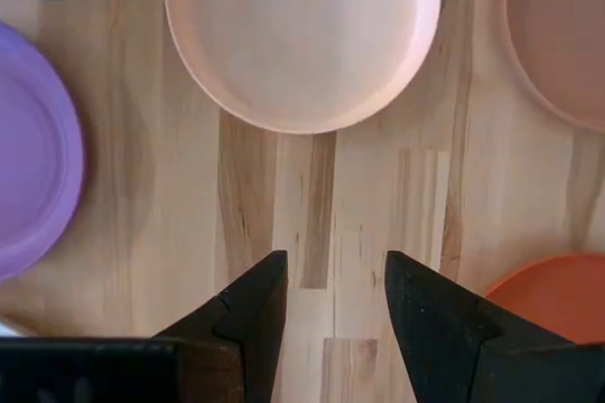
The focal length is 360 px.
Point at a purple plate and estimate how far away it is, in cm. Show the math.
Location: (16, 155)
Edges: (15, 33), (15, 274)
Size in pixels = 274 - 33 = 241 px
Physical size: about 16.7 cm
Depth = focal length * physical size / size in pixels = 360 * 16.7 / 241 = 24.9 cm
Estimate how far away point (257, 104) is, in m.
0.271
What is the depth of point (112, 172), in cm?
27.4
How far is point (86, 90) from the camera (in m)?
0.268
